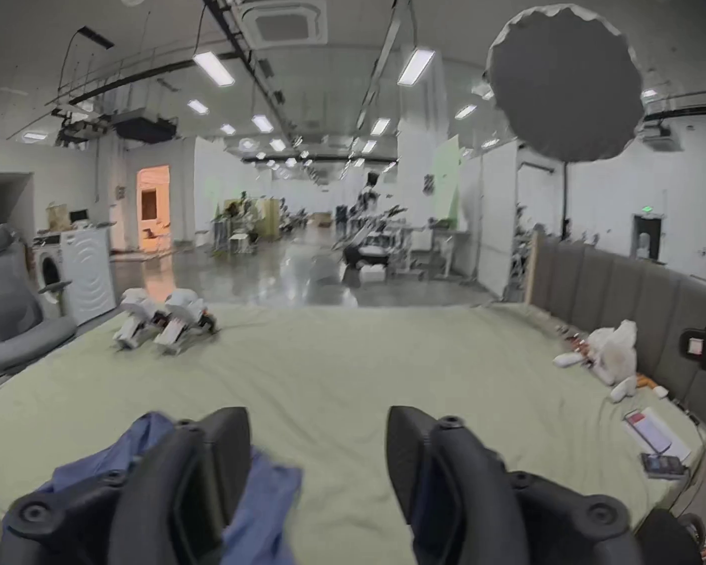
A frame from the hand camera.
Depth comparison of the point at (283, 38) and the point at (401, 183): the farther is the point at (401, 183).
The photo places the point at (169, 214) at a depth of 6.07 m.
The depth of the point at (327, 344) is 0.87 m.
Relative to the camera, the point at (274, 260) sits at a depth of 5.00 m.
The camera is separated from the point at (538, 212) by 8.27 m.
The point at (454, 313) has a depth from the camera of 1.20 m.
